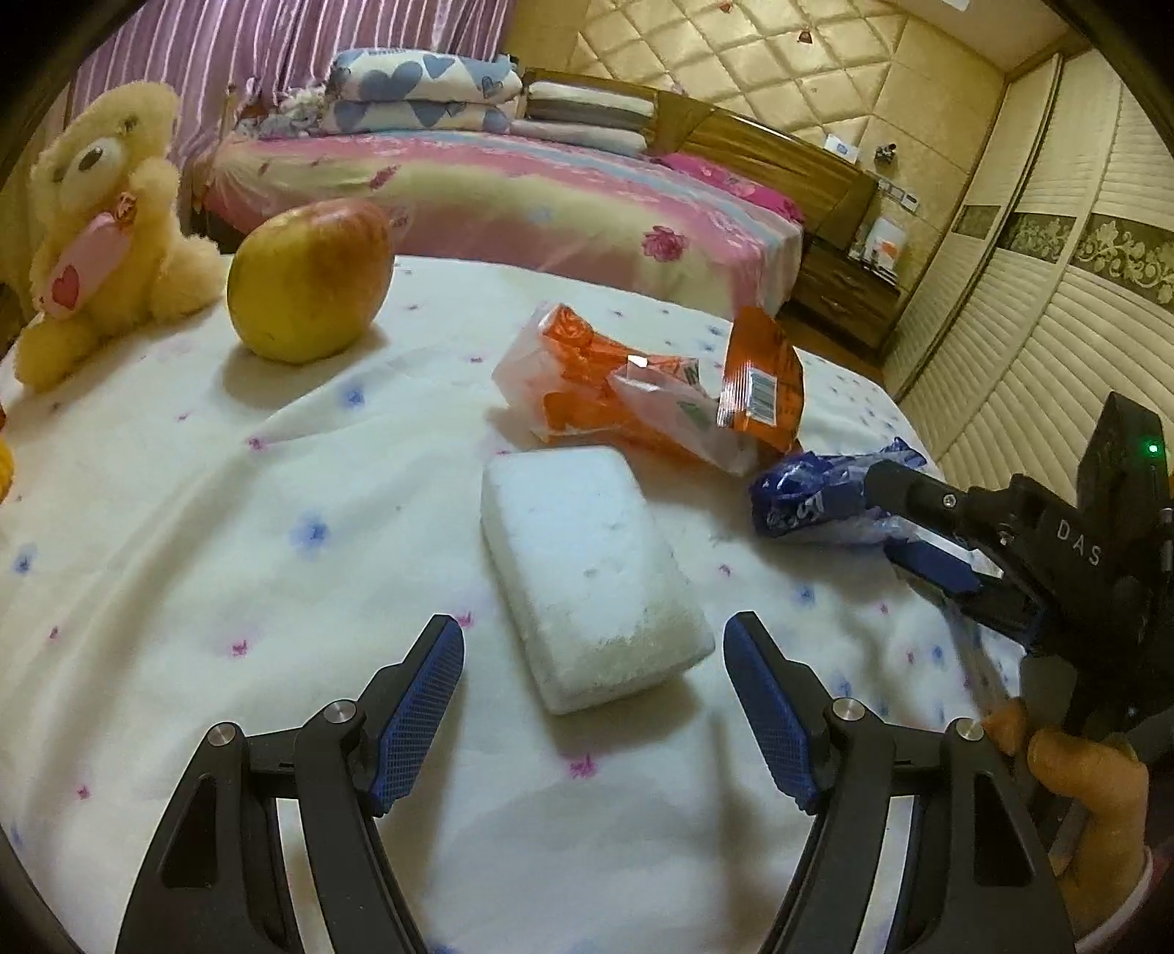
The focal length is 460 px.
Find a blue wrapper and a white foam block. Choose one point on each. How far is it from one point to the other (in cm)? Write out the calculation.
Blue wrapper: pixel (805, 492), depth ≈ 17.0 cm
White foam block: pixel (609, 621), depth ≈ 11.6 cm
Offset across the image ≈ 8.9 cm
Depth offset = 17.0 - 11.6 = 5.4 cm
Distance = sqrt(offset across the image^2 + depth offset^2) = sqrt(8.9^2 + 5.4^2) = 10.4 cm
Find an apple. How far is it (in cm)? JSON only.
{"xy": [312, 273], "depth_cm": 15.0}
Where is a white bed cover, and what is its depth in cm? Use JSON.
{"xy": [230, 534], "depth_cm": 12.0}
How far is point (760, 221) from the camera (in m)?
0.983
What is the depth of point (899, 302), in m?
1.897
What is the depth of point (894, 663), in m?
0.159
